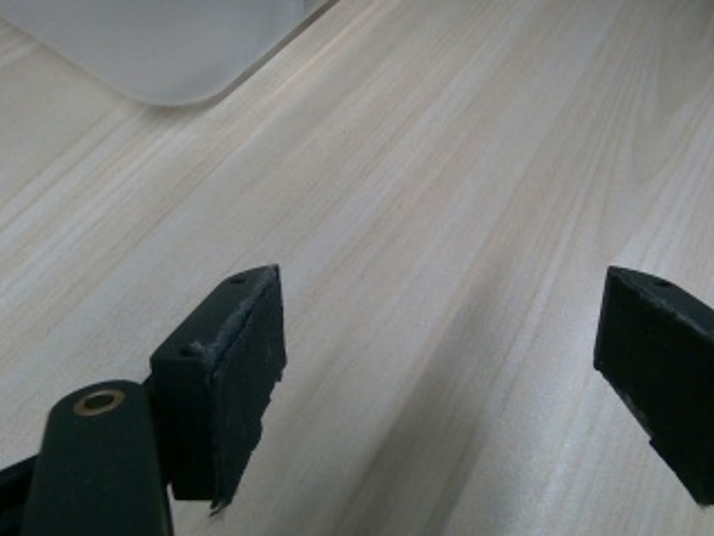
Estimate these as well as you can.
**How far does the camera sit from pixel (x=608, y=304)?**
Its depth is about 90 millimeters.

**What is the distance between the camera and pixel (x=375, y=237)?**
It's roughly 150 millimeters from the lens.

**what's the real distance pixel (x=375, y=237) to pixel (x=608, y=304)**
Roughly 76 millimeters.

